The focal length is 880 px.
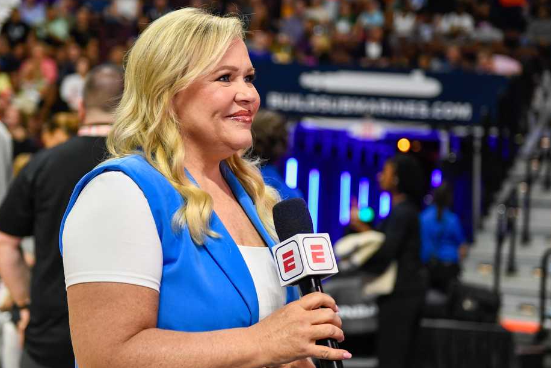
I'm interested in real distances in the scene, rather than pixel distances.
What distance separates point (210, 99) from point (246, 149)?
10.6 inches

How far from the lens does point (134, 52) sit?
1918 mm

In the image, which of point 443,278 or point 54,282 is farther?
point 443,278

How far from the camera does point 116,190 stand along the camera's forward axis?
1.72 metres

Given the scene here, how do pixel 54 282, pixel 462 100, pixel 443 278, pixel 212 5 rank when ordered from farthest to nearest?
pixel 462 100
pixel 443 278
pixel 54 282
pixel 212 5

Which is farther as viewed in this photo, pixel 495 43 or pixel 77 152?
pixel 495 43

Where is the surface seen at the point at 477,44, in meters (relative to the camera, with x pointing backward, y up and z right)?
(-11.91, 1.88, 2.71)

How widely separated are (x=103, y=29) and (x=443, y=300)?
8065mm

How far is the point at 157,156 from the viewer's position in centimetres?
185

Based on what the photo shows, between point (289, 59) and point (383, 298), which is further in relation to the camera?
point (289, 59)

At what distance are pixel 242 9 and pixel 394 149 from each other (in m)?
3.28

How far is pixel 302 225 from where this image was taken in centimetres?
194

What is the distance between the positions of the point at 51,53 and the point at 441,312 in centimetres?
810

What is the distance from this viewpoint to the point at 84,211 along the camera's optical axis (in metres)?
1.72

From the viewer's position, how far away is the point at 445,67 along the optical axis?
447 inches

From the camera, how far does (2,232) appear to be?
3.31 metres

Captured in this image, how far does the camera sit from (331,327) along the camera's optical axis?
171 centimetres

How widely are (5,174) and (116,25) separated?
9839 mm

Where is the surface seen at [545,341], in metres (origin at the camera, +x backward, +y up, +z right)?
(-6.96, -1.23, 2.12)

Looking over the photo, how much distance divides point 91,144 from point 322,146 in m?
9.45

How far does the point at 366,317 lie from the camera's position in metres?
6.11

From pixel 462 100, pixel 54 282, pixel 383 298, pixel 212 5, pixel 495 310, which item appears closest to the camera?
pixel 212 5

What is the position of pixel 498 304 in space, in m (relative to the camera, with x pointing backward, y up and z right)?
(-6.81, -0.92, 1.71)
